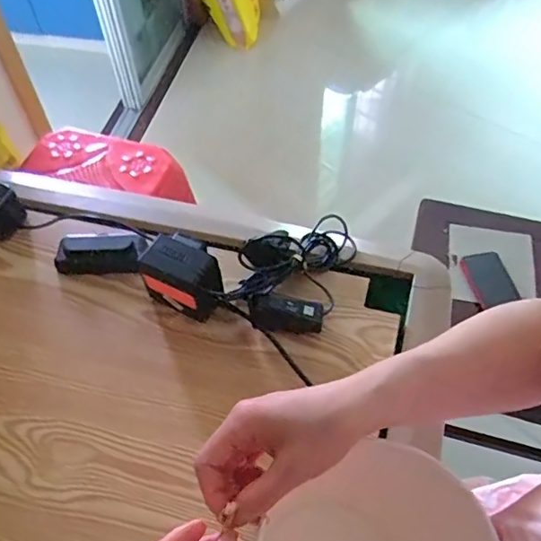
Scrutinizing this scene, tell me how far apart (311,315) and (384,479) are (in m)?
0.23

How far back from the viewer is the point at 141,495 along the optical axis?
471 millimetres

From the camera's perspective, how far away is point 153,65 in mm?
2220

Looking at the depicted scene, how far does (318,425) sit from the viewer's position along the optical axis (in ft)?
1.03

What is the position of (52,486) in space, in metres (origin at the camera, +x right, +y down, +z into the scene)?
(-0.207, 0.206, 0.477)

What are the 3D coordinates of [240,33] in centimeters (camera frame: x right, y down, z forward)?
(-12.6, -94.8, 237.0)

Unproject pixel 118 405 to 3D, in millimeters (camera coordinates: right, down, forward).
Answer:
(-156, 141, 530)

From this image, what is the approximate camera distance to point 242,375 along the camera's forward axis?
0.55 metres

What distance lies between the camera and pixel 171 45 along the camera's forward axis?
2.30m

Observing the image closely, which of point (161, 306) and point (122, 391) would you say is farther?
point (161, 306)

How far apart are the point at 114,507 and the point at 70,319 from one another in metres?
0.23

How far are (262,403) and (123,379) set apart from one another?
274mm

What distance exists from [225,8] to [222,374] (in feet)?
6.89

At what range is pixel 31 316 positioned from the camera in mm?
606

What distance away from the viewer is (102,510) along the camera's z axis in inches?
18.20

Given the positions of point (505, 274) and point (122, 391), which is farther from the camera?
point (505, 274)

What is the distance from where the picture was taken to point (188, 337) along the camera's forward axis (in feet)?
1.92

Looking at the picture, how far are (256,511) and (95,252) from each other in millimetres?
420

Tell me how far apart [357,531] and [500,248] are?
0.87 meters

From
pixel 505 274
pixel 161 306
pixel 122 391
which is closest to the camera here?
pixel 122 391

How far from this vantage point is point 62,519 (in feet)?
1.50

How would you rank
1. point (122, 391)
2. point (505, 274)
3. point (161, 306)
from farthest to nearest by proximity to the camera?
point (505, 274) → point (161, 306) → point (122, 391)
